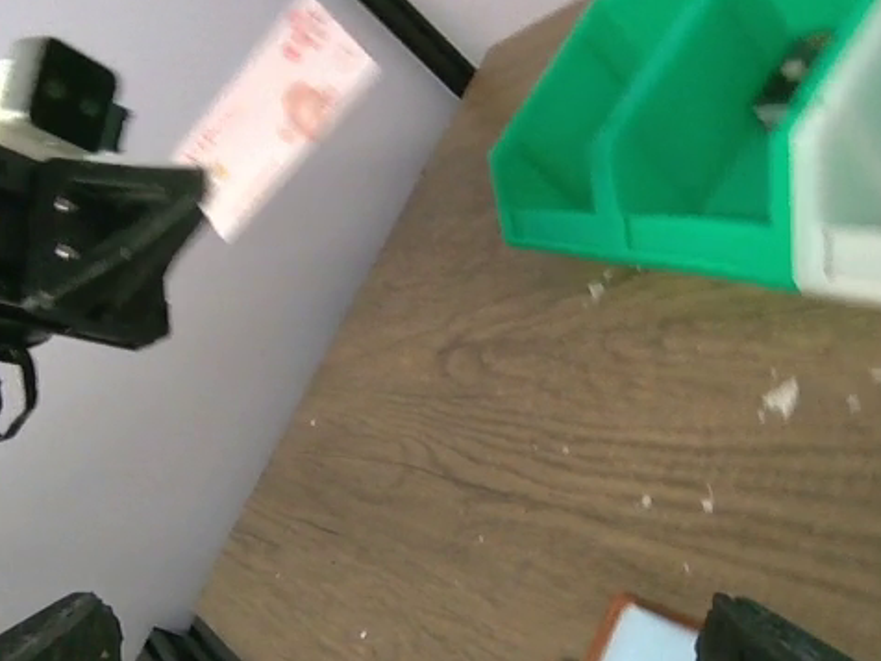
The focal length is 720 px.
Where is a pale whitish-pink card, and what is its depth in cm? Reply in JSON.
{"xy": [310, 69], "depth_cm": 26.4}
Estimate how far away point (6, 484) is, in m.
0.657
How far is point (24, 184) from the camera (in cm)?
29.7
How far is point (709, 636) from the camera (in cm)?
9.2
